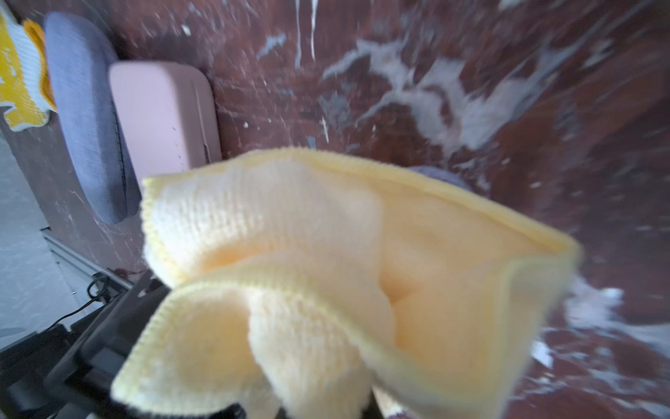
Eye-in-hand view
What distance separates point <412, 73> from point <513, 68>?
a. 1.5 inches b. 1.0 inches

a

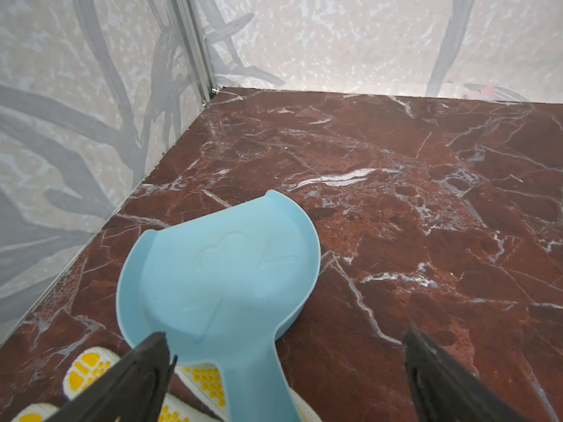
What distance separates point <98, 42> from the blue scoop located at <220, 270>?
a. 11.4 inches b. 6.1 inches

a

